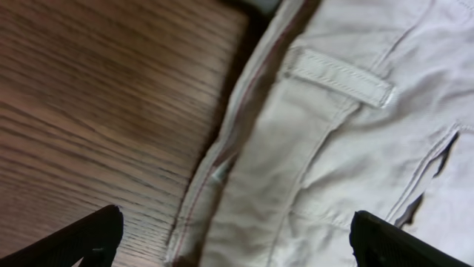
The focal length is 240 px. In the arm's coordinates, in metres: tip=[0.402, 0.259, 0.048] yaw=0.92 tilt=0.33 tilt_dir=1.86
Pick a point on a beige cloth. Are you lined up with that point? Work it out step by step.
Beige cloth: at (346, 145)
Going straight down, the gripper lands at: (219, 176)
Offset right in the picture: about 0.063 m
Offset up in the picture: about 0.023 m
Picture right, in the arm's axes = (cos(yaw), sin(yaw)) = (cos(0.92), sin(0.92)) = (0.606, 0.796)
Picture up, in the arm's axes = (-sin(yaw), cos(yaw)) = (-0.796, 0.606)
Move = offset right * picture right + offset up * picture up = 0.063 * (0.606, 0.796) + 0.023 * (-0.796, 0.606) = (0.020, 0.064) m
Target = tip + move = (0.402, 0.259) + (0.020, 0.064) = (0.422, 0.323) m
Length of the move = sqrt(0.020^2 + 0.064^2) = 0.067 m
Lined up (within 0.02 m)? 0.067 >= 0.02, so no
